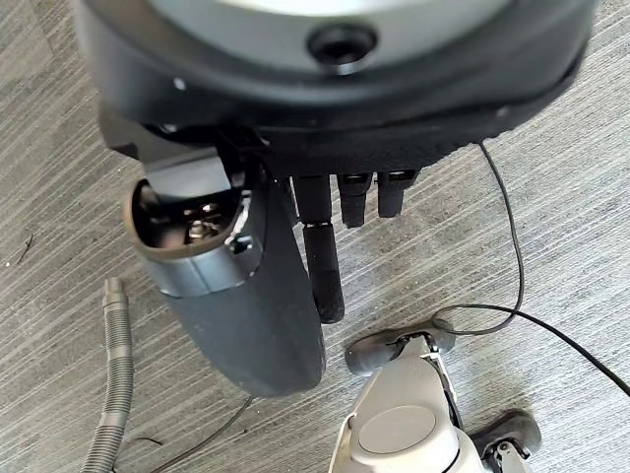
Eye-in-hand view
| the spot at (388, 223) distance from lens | 22 in |
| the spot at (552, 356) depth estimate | 19 in |
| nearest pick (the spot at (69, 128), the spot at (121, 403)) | the spot at (121, 403) |
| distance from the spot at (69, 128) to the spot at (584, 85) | 42 in |
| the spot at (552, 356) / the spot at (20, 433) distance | 48 in |
